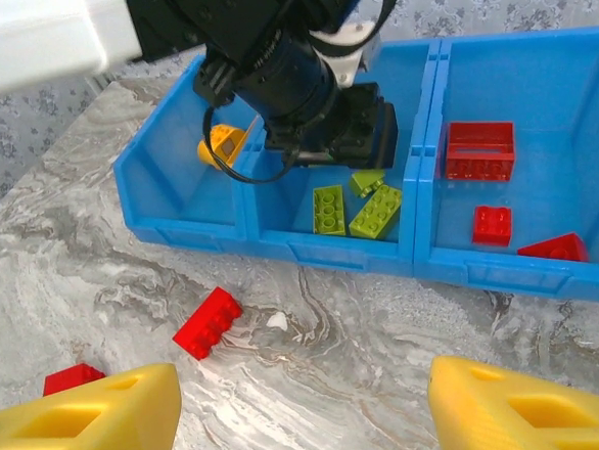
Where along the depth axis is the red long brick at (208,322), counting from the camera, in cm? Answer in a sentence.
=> From the viewpoint of this photo, the red long brick at (208,322) is 36.3 cm away.
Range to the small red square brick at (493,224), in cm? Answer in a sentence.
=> The distance from the camera to the small red square brick at (493,224) is 36.3 cm.
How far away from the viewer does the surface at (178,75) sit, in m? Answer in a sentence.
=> The z-distance from the camera to the surface at (178,75) is 0.749 m.
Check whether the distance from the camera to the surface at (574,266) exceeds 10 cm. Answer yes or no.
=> Yes
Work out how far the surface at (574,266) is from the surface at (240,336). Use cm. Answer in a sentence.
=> Measured point to point, the surface at (574,266) and the surface at (240,336) are 28.3 cm apart.
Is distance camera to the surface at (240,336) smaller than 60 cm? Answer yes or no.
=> Yes
